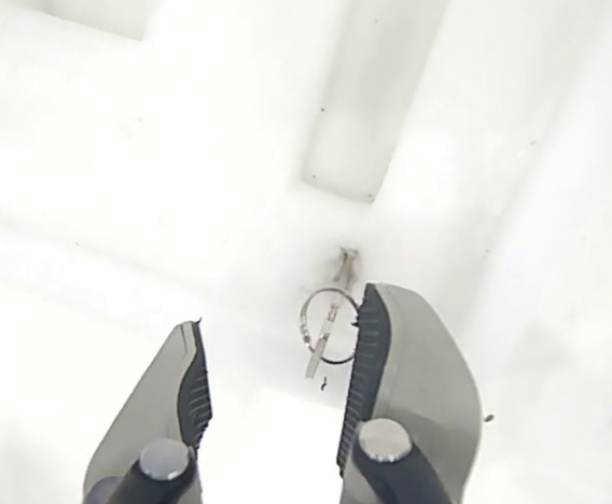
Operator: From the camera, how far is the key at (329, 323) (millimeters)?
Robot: 188 millimeters
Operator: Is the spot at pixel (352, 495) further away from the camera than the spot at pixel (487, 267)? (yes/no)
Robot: No
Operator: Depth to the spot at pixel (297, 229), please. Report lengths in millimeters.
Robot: 181 millimeters
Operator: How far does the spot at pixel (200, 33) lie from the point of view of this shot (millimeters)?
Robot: 171 millimeters
